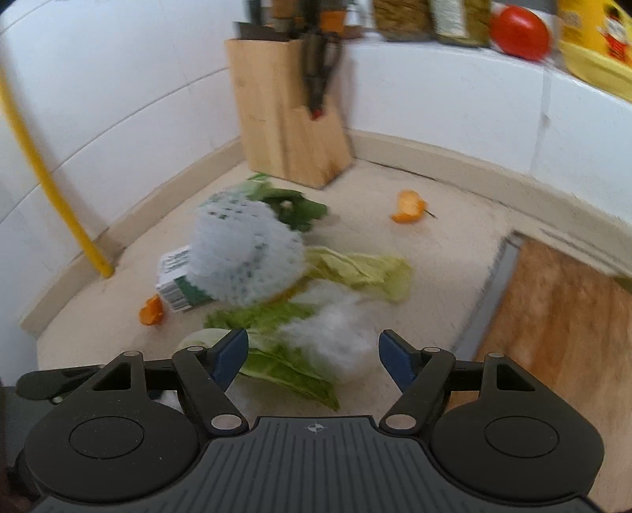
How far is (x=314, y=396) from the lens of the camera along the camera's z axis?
0.528 ft

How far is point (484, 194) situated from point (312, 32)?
0.856 ft

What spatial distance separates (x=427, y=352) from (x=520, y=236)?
0.233 metres

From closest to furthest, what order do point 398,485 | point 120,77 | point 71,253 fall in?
point 398,485
point 120,77
point 71,253

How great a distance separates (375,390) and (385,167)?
0.969 feet

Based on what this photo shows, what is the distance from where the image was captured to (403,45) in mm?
259

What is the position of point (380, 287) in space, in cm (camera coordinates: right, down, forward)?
(5.4, 1.7, 23.9)

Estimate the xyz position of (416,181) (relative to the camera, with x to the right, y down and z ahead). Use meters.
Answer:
(0.126, -0.106, 0.344)

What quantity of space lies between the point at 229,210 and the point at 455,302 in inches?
7.57

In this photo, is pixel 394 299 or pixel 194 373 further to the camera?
pixel 394 299

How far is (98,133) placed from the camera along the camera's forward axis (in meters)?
0.293

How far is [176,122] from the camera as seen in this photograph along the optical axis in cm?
37.6

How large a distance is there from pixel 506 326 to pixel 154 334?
310 mm

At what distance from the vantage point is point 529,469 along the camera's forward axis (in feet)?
0.111

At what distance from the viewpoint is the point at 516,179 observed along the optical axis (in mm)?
257

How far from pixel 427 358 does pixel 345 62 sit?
37.1 cm

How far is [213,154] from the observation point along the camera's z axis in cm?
44.2

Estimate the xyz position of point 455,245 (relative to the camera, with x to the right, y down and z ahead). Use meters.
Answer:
(0.135, -0.020, 0.262)

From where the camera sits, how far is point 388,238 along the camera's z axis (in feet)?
0.941

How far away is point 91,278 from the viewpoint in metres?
0.350

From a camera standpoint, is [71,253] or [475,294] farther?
[71,253]

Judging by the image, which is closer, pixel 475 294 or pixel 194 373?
pixel 194 373

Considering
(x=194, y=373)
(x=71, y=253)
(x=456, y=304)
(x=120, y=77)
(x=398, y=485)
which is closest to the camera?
(x=398, y=485)
